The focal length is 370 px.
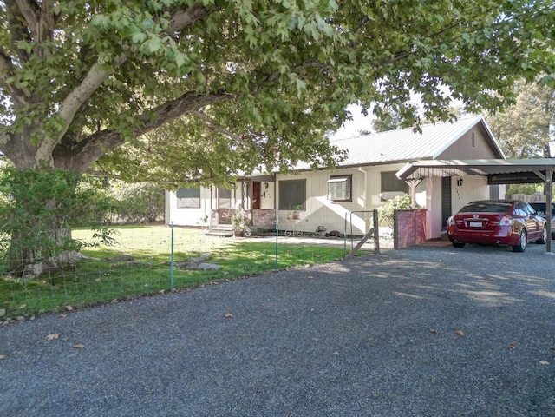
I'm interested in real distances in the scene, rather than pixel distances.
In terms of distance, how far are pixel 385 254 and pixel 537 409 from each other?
7.61 meters

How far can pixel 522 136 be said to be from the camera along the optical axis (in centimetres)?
2833

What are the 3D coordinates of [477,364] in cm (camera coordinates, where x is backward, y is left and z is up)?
(-342, -186, -145)

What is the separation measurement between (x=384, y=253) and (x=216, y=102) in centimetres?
620

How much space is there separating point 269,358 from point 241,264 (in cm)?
511

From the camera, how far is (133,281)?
6.68 m

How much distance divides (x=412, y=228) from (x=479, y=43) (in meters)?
7.70

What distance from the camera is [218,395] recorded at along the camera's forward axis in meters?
2.87

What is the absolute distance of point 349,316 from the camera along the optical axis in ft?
15.9

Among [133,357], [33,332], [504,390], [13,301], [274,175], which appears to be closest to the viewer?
[504,390]

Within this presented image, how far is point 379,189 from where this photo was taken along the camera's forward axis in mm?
14273

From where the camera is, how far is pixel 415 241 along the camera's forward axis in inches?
495

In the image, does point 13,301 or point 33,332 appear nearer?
point 33,332

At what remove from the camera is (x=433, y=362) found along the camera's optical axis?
3453 mm

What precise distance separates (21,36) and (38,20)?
0.59m

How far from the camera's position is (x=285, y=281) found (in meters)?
6.99

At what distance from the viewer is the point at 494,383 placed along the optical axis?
3.05 meters

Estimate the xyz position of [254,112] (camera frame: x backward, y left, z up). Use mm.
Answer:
(-5465, 342, 1427)

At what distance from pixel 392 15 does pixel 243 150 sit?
5.88 m

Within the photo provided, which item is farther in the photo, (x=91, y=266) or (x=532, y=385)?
(x=91, y=266)

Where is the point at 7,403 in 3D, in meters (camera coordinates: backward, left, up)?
(-2.78, 2.05, -1.47)

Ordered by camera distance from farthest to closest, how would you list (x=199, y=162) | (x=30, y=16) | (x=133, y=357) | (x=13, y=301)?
(x=199, y=162), (x=30, y=16), (x=13, y=301), (x=133, y=357)

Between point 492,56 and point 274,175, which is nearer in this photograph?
point 492,56
